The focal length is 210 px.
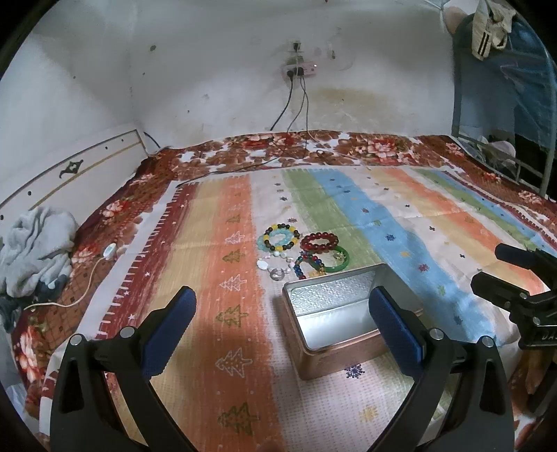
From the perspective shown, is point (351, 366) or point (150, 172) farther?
point (150, 172)

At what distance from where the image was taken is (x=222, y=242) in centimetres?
42.3

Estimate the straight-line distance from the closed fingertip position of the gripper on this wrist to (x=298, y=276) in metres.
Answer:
0.213

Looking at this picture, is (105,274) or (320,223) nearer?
(105,274)

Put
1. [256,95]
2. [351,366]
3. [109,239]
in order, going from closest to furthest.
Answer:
[351,366]
[109,239]
[256,95]

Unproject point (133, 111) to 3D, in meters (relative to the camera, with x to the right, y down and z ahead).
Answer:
(-0.885, -0.705, 0.895)

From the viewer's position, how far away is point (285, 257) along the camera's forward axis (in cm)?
38.2

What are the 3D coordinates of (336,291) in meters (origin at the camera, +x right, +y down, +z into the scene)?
(0.069, 0.079, 0.260)

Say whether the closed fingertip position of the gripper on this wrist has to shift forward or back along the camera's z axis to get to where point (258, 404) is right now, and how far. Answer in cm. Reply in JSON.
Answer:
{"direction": "forward", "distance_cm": 3.5}

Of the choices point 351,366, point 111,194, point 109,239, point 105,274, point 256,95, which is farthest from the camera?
point 256,95

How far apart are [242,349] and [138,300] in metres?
0.200

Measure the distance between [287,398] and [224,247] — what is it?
300 millimetres

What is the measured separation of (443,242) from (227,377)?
49.1cm

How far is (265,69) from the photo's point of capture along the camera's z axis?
3.002ft

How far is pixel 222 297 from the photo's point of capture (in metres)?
0.296

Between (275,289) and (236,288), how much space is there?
0.197 feet

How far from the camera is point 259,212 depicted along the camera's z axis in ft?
1.725

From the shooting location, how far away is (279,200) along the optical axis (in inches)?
22.81

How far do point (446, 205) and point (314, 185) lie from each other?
0.446 m

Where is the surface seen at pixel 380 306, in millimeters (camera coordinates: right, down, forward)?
(49, 38, 95)

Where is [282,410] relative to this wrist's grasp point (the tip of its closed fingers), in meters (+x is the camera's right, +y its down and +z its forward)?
(0.001, 0.150, 0.030)

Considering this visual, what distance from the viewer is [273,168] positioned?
2.661 ft

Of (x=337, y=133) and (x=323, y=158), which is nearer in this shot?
(x=323, y=158)

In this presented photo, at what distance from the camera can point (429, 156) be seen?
95.2 centimetres

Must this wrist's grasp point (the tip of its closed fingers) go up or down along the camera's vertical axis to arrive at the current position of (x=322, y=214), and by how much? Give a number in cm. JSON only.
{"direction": "up", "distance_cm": 7.3}

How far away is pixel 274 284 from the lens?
32.4 centimetres

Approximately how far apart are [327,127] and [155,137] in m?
1.022
